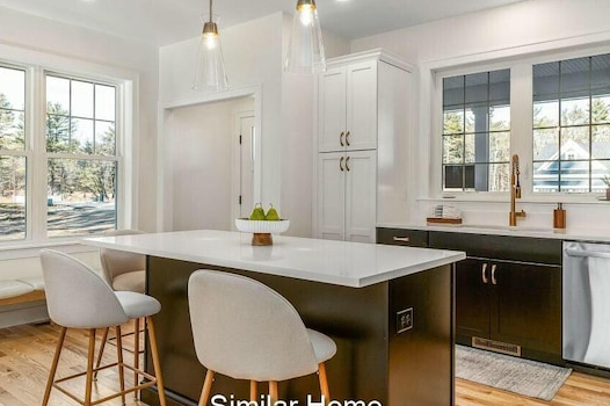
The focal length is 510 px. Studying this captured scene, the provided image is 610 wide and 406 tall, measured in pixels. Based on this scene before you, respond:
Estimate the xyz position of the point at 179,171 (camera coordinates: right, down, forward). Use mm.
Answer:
(-1413, -358, 5630)

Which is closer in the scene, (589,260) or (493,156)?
(589,260)

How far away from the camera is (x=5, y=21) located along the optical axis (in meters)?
4.23

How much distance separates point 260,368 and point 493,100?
3.59 metres

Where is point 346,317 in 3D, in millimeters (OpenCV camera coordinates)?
(165, 463, 2070)

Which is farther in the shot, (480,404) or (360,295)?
(480,404)

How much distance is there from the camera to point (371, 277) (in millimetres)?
1733

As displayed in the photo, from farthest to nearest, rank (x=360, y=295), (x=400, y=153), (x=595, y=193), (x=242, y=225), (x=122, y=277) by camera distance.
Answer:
(x=400, y=153)
(x=595, y=193)
(x=122, y=277)
(x=242, y=225)
(x=360, y=295)

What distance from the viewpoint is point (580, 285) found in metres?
3.44

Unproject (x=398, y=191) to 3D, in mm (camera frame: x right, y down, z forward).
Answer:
(845, -100, 4657)

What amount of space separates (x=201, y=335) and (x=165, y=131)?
3.94 m

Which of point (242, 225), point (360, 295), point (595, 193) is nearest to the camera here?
point (360, 295)

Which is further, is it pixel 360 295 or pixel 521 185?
pixel 521 185

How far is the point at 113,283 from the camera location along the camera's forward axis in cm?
335

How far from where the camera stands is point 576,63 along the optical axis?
4086 millimetres

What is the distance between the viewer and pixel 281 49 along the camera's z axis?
4.36m

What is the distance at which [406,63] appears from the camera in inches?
184

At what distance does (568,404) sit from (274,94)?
311 centimetres

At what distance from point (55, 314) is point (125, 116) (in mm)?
3313

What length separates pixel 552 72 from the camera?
13.8 ft

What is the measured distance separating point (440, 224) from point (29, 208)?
143 inches

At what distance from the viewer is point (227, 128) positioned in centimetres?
636

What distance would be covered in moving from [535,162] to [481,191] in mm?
484
